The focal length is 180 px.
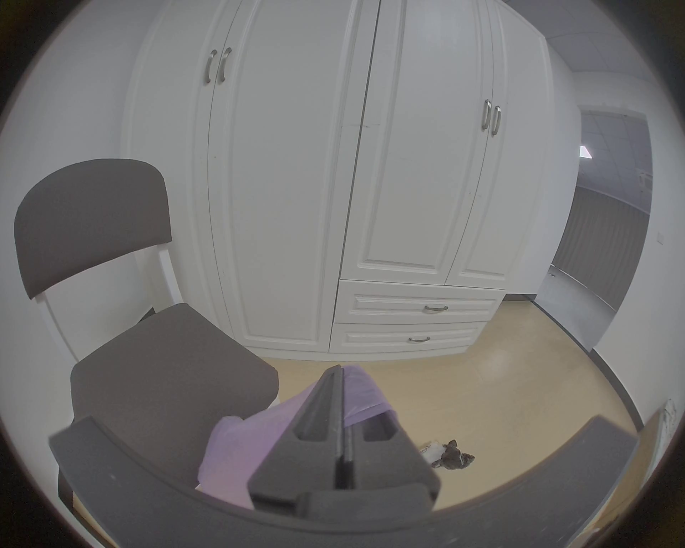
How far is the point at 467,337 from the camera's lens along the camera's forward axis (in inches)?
32.33

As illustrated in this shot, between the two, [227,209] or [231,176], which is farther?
[227,209]

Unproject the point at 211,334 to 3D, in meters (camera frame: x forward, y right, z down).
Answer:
(0.325, -0.271, 0.123)

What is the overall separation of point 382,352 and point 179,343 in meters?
0.761

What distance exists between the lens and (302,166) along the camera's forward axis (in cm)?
42.2

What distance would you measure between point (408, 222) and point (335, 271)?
0.875 ft

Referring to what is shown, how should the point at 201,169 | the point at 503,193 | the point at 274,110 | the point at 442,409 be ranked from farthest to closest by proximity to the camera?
the point at 442,409
the point at 503,193
the point at 201,169
the point at 274,110

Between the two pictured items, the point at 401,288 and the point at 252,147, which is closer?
the point at 252,147

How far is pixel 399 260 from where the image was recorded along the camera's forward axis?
57.8 centimetres

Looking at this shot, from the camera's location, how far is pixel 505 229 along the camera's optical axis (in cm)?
55.1

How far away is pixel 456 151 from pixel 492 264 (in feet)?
1.532

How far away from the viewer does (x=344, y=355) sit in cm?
79.1

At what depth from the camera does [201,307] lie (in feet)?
1.961

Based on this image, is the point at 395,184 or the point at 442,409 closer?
the point at 395,184

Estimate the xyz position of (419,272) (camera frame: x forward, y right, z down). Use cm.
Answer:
(60.2, 26.3, -1.0)

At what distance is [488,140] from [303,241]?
67.1cm

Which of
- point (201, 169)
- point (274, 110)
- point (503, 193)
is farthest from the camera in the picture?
point (503, 193)

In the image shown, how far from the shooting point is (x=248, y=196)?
0.443 meters

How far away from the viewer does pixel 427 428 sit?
0.545 meters

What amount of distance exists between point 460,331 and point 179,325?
1069 millimetres

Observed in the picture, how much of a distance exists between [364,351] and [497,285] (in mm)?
671

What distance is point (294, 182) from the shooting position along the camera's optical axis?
44.0 cm

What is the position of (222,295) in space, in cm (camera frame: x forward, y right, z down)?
(58.1, -42.3, 7.3)
